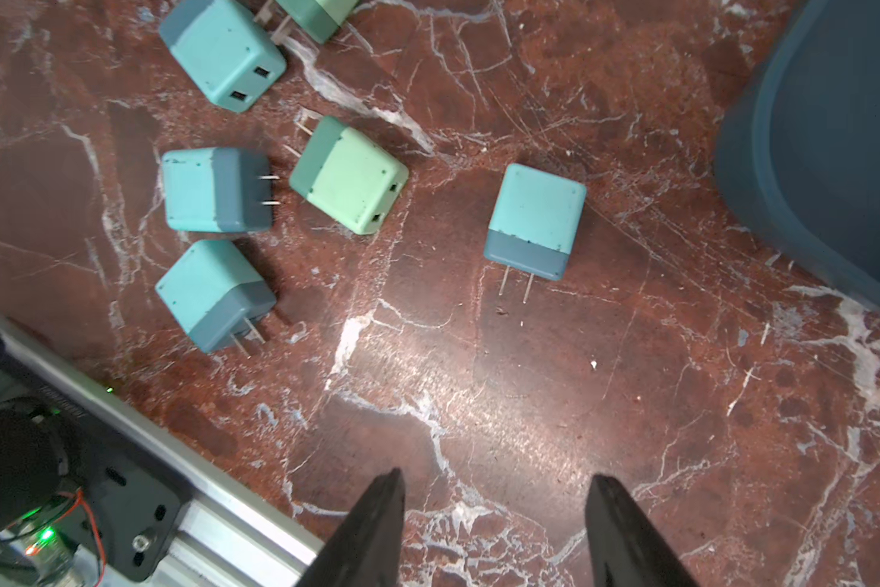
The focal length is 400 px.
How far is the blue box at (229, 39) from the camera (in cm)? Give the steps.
Physical size ≈ 4.3 cm
Edges: (189, 75), (253, 18)
Size in the image = √((253 − 189)² + (75 − 18)²) = 86 px
Depth = focal length × physical size ÷ size in the image = 400 × 4.3 ÷ 86 = 20.0 cm
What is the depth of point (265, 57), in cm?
20.7
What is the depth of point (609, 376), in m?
0.221
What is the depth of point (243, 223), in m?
0.211
